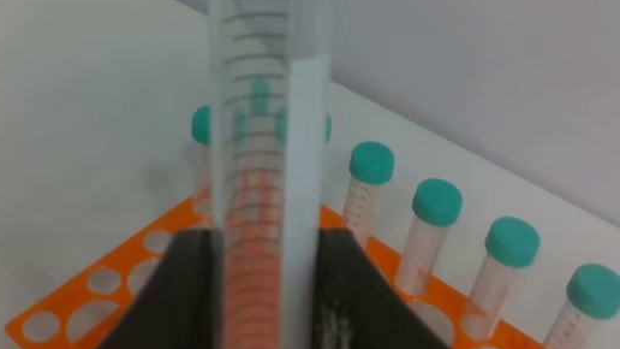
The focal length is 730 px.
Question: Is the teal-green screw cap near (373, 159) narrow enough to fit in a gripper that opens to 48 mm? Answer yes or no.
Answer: yes

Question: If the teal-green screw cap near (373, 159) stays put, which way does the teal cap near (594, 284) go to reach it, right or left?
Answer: left

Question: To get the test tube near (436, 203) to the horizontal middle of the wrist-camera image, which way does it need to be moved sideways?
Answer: left

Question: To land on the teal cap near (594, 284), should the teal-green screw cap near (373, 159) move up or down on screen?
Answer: down

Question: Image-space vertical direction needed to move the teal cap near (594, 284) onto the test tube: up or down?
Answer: up

